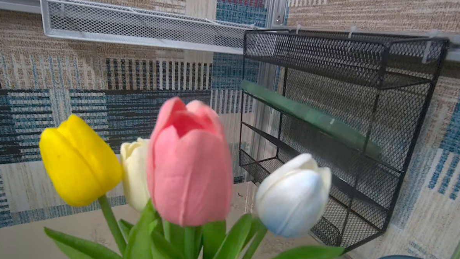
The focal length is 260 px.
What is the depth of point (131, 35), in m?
0.522
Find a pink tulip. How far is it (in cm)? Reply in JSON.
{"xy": [189, 159], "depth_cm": 8.8}
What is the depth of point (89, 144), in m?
0.136
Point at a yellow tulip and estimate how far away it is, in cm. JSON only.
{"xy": [81, 163], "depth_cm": 13.1}
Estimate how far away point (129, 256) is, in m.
0.152
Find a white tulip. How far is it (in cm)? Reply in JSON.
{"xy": [292, 194], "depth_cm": 12.7}
